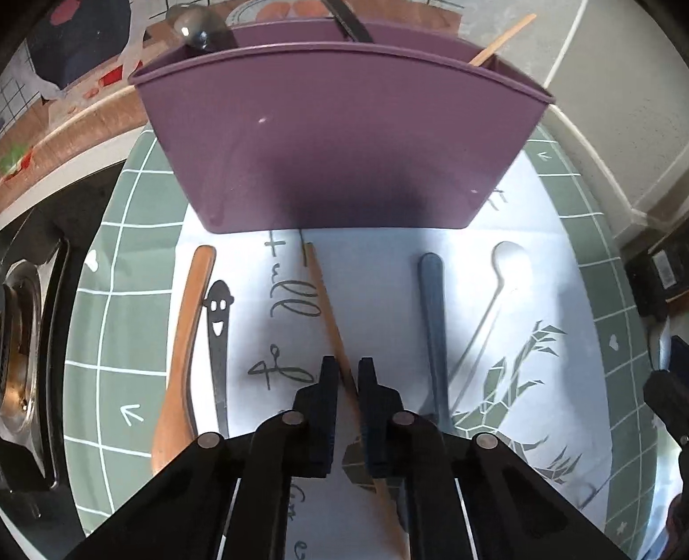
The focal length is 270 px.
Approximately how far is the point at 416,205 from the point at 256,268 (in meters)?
0.096

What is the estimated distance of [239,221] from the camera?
146 mm

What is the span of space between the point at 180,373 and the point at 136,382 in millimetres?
32

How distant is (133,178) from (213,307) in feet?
0.430

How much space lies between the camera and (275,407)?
11.9cm

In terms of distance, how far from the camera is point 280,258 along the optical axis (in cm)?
15.1

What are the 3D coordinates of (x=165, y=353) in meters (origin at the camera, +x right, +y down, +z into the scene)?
(-0.098, 0.039, 0.122)

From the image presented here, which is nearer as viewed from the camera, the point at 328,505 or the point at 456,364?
the point at 328,505

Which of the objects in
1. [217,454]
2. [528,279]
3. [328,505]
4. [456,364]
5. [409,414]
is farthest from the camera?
[528,279]

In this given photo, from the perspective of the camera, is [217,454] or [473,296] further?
[473,296]

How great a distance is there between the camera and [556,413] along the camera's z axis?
12.1cm

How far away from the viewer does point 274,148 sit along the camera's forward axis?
10.5 centimetres

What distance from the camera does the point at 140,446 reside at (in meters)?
0.095

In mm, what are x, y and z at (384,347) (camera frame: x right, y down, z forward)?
(20, 34, 136)

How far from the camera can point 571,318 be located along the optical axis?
150 mm

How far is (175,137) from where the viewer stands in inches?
3.50

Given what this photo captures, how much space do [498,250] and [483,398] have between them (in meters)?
0.099
